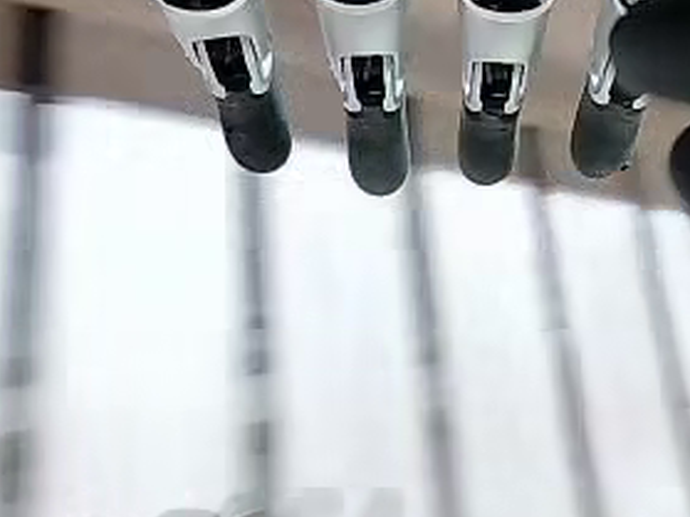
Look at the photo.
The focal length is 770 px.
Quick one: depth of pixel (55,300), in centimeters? 27.7 cm
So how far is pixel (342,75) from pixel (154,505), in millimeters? 168 mm
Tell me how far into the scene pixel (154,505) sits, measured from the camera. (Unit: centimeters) 26.3 cm
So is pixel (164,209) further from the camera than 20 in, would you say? no
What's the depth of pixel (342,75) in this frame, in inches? 6.4 in
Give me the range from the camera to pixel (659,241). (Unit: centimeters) 44.4 cm
